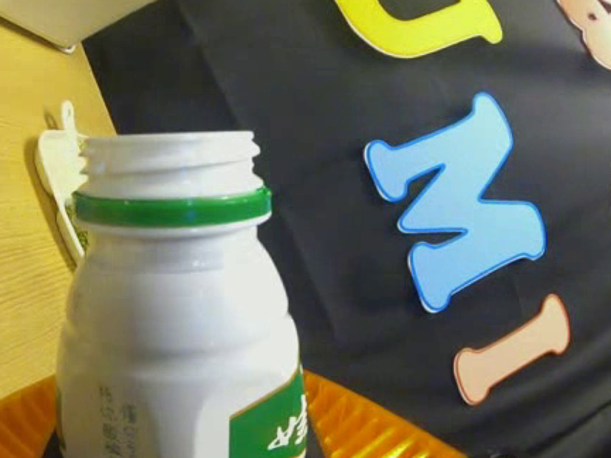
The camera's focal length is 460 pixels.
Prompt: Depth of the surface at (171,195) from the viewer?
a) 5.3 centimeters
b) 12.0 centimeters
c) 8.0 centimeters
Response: c

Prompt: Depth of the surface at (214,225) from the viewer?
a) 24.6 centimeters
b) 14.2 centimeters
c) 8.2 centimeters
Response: c

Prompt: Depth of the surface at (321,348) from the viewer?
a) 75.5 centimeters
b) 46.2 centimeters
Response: a

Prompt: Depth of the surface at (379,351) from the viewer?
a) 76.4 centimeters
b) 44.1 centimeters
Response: a

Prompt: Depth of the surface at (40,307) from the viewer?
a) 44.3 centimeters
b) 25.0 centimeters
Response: b

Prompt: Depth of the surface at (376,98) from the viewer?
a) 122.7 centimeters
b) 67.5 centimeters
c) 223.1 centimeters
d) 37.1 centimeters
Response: b

